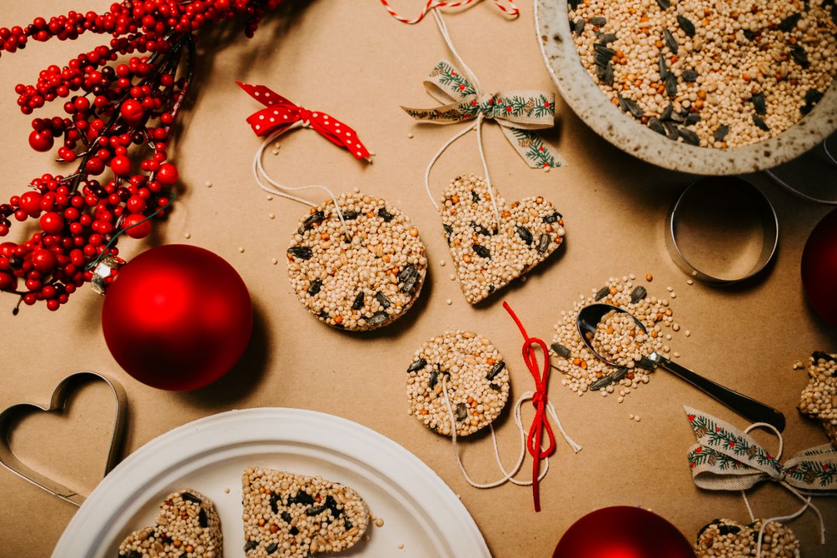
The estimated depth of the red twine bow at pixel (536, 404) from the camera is 41.3 centimeters.
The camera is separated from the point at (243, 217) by 43.1 centimeters.
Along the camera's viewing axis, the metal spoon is 41.2 centimeters out.
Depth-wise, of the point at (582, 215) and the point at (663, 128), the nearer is the point at (663, 128).
